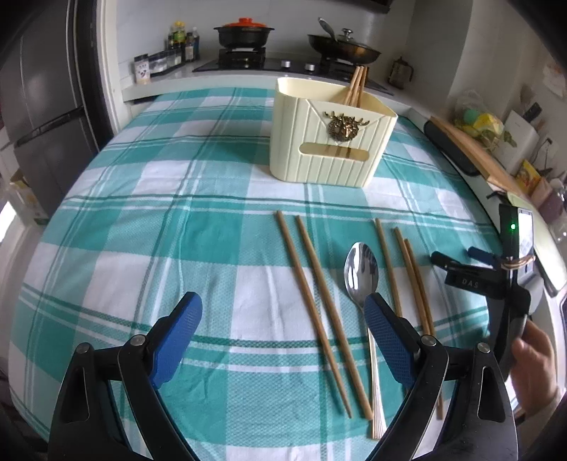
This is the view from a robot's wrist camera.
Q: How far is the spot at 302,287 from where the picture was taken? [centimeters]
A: Around 20.6 cm.
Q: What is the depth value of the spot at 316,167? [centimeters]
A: Around 28.7 cm.
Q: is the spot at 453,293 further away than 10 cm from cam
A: Yes.
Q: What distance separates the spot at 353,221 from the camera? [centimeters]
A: Around 27.3 cm.
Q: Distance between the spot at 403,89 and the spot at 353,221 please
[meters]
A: Around 1.138 m.
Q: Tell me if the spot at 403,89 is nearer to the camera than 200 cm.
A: Yes.
